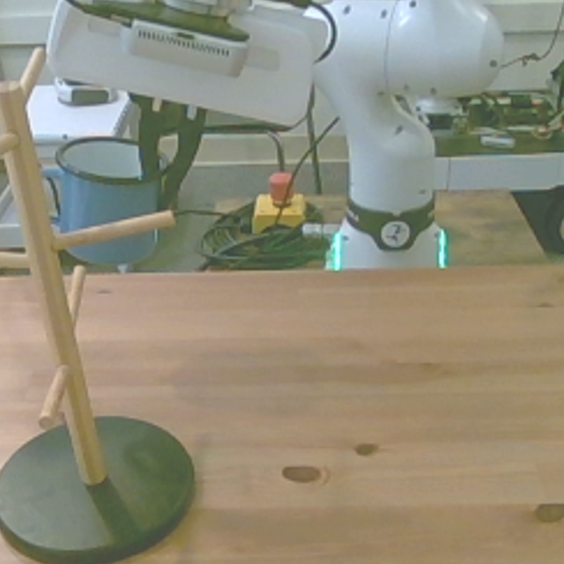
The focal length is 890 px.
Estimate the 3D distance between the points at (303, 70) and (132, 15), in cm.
13.2
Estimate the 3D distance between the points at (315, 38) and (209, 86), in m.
0.09
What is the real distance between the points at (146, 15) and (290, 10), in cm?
10.6
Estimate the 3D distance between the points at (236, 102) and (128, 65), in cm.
8.6
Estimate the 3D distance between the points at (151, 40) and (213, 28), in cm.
4.7
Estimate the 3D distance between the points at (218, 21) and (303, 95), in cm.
8.5
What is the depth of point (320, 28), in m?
0.67
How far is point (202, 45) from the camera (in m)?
0.66
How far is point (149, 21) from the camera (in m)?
0.65
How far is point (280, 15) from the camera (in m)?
0.66
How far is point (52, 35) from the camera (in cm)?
65.2
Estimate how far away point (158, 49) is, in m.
0.66
